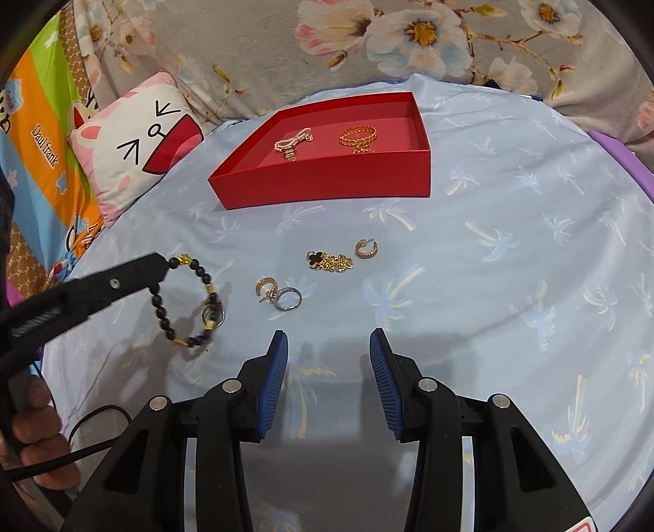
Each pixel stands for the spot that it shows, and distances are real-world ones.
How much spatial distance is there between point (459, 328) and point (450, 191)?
0.147 meters

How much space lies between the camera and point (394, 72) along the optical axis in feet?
1.343

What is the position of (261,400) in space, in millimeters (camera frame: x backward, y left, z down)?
(-73, 22, 41)

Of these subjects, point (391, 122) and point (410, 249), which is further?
point (391, 122)

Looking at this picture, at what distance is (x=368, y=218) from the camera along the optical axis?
0.219 meters

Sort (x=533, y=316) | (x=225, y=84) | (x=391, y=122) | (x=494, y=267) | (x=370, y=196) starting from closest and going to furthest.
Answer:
(x=533, y=316) → (x=494, y=267) → (x=370, y=196) → (x=391, y=122) → (x=225, y=84)

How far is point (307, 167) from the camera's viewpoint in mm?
222

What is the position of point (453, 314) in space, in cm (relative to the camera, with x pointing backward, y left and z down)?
(-14.4, -7.9, 2.5)

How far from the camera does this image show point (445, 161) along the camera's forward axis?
253 millimetres

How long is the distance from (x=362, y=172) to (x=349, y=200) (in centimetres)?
3.5

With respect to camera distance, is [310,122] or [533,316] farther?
[310,122]

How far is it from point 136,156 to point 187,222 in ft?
1.155

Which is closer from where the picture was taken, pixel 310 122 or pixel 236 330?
pixel 236 330

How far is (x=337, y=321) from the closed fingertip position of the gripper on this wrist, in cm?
3.4

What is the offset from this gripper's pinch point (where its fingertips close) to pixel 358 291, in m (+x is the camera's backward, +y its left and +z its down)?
(-0.044, -0.020, -0.025)

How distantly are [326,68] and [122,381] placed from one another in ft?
2.146

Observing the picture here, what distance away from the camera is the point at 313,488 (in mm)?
99

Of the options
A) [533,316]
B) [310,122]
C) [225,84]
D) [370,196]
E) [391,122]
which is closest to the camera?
[533,316]

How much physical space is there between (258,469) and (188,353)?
0.106 metres

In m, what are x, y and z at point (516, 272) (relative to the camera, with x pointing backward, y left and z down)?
(-0.148, -0.136, -0.002)

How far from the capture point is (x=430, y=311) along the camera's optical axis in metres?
0.151

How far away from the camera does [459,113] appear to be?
0.318 metres

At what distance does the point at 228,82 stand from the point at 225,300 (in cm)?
60.3

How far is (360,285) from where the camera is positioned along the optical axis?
17.7cm

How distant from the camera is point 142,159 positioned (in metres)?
0.434

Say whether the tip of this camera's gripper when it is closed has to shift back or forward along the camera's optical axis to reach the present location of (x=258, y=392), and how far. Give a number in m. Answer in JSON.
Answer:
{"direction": "back", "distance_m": 0.052}

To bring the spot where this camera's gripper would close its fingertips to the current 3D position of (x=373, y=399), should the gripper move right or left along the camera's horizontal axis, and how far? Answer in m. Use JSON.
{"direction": "right", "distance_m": 0.023}
